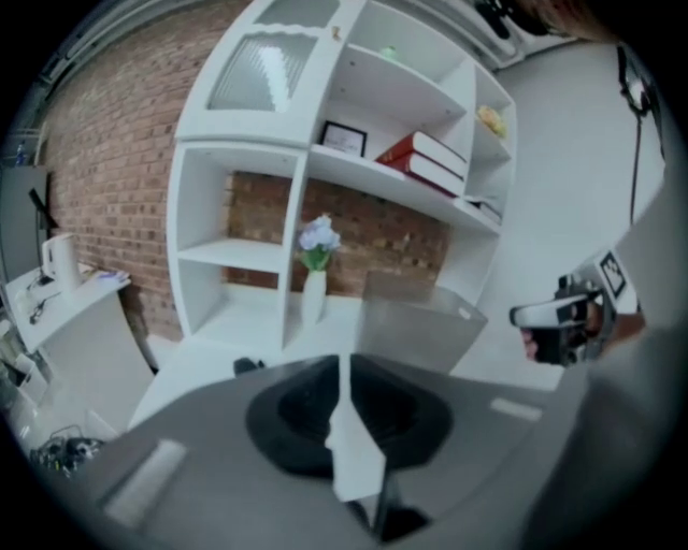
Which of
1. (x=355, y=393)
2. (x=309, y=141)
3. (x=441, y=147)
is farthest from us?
(x=441, y=147)

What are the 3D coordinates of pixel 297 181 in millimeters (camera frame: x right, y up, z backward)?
(-95, 184, -283)

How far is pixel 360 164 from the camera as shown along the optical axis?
0.298 metres

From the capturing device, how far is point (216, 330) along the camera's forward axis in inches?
15.55

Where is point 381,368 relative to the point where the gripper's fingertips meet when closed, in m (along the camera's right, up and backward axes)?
(0.011, 0.001, 0.029)

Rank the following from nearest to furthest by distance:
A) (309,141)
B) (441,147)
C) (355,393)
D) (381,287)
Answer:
1. (355,393)
2. (309,141)
3. (441,147)
4. (381,287)

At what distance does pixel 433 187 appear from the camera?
34.0 centimetres

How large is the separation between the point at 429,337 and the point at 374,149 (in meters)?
0.631

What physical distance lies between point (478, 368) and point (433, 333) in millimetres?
759

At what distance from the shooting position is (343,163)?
0.314 m

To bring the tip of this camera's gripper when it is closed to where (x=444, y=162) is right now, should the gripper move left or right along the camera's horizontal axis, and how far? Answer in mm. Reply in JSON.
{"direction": "right", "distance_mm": 224}

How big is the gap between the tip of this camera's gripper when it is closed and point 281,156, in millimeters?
361

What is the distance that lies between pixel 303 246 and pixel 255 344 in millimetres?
312

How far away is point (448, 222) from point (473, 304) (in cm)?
37.3

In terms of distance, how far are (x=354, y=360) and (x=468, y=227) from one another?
75.1cm

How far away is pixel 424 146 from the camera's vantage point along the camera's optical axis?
0.916 ft

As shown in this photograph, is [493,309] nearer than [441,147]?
No

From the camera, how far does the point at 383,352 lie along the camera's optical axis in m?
0.397

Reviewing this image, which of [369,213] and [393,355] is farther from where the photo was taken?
[369,213]

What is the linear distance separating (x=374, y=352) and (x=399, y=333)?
0.292 ft

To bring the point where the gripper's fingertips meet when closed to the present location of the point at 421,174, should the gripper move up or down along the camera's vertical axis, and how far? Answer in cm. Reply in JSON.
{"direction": "up", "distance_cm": 27.4}

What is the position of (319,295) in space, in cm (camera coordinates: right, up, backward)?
(-8.5, -6.8, -51.8)

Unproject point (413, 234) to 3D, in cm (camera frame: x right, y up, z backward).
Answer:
(31.6, 18.9, -71.4)

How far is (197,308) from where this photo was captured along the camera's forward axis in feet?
1.213

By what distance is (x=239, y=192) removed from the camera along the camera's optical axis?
50.1 cm

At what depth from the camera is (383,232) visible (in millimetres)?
680

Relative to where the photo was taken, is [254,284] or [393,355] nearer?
[393,355]
